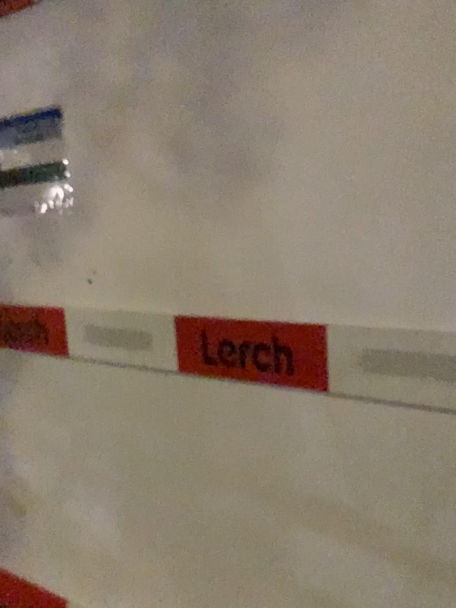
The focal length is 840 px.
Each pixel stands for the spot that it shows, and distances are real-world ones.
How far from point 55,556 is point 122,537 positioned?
431 mm

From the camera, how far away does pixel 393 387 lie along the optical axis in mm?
1704

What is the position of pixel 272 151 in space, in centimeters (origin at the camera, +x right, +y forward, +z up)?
(10, 189, 33)

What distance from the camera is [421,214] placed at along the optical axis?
1.63m

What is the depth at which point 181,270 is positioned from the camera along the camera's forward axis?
215cm

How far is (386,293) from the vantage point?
171cm

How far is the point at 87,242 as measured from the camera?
7.95ft

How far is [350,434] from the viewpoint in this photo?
1811 mm

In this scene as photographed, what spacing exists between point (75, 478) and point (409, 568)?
1.25 meters

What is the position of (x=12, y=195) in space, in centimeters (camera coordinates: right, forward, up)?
(-68, 268, 34)

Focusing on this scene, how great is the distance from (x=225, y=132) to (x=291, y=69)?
0.24 metres

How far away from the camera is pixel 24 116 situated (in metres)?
2.58

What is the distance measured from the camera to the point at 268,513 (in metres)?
2.02

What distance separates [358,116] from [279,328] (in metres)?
0.49

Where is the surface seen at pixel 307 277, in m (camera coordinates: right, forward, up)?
(0.17, 1.85, 0.06)

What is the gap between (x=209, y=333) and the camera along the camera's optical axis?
6.82 ft

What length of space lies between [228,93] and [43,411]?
128cm
